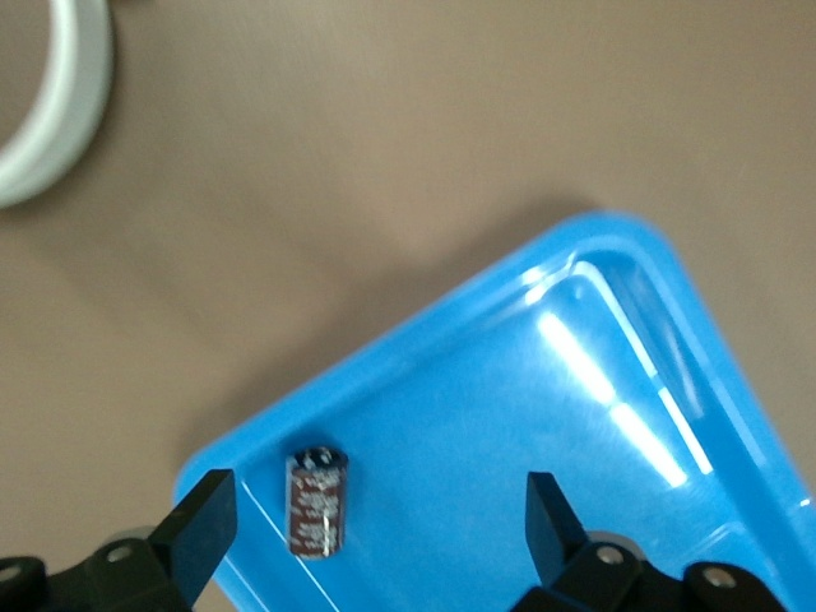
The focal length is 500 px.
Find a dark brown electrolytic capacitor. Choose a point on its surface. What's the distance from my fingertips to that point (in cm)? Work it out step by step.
Where the fingertips would meet: pixel (381, 498), depth ≈ 16.4 cm
Dark brown electrolytic capacitor: pixel (316, 501), depth ≈ 23.1 cm
Ahead = object depth - fingertip depth = 23.1 - 16.4 = 6.7 cm
Right of the fingertips ≈ -3.4 cm
Down from the fingertips ≈ 2.7 cm
Straight-line distance = sqrt(ahead^2 + right^2 + down^2) = sqrt(6.7^2 + (-3.4)^2 + 2.7^2) = 8.0 cm
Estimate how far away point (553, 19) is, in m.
0.221
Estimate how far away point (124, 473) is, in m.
0.263
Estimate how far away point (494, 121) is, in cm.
22.9
